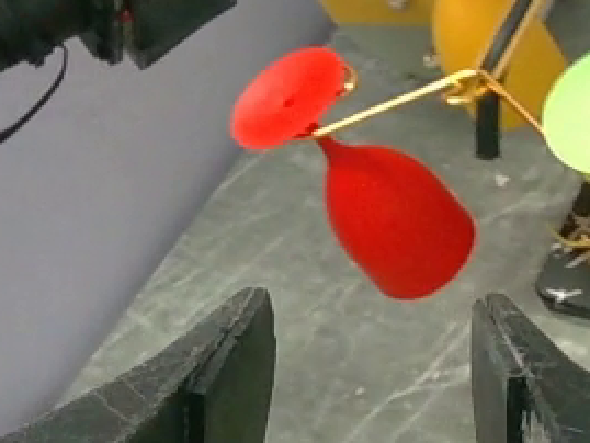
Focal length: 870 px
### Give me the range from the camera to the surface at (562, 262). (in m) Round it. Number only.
0.64

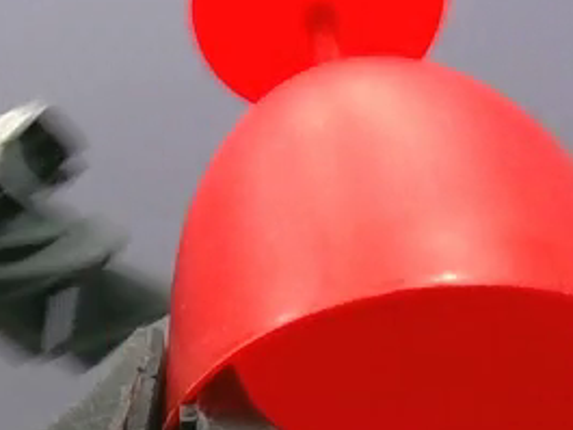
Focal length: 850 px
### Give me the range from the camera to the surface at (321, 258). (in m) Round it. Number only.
0.11

